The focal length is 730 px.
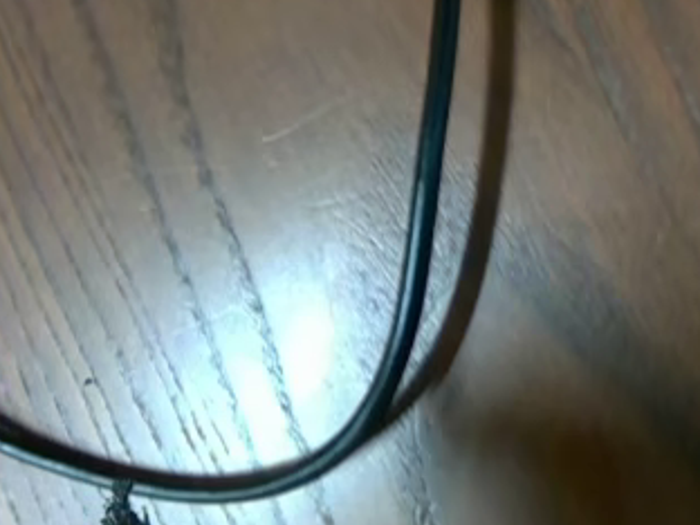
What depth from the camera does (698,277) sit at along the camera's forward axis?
11.5cm

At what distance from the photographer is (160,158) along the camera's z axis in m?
0.15

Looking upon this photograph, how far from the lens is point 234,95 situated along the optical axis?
0.476 feet

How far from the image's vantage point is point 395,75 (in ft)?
0.44

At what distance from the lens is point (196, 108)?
14.8 centimetres

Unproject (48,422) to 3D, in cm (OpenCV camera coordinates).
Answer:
(-6.5, 3.5, 16.4)

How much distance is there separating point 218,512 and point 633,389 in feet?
0.28

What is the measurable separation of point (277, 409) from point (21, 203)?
0.235 ft

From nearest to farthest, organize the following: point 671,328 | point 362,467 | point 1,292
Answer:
point 671,328 → point 362,467 → point 1,292

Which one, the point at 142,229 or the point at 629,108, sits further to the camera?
the point at 142,229

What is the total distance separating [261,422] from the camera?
0.14 m

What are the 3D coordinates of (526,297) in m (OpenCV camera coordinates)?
(0.031, 0.006, 0.126)

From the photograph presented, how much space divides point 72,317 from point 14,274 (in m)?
0.02

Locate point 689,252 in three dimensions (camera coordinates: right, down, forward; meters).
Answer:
(0.057, -0.002, 0.116)

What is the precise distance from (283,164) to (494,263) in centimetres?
4.4

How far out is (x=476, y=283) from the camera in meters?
0.13

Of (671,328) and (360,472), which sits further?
(360,472)

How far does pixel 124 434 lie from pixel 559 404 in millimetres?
91

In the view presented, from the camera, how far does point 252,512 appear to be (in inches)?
5.78

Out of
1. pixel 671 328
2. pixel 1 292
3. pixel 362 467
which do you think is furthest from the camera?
pixel 1 292

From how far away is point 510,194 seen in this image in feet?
0.41

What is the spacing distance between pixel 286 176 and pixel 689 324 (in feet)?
0.26
